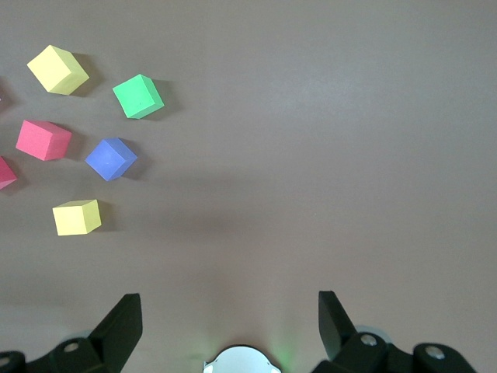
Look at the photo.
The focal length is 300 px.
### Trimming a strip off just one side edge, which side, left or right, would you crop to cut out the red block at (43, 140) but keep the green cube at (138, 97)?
left

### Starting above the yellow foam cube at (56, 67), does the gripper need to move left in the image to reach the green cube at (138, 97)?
no

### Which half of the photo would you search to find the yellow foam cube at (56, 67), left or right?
left

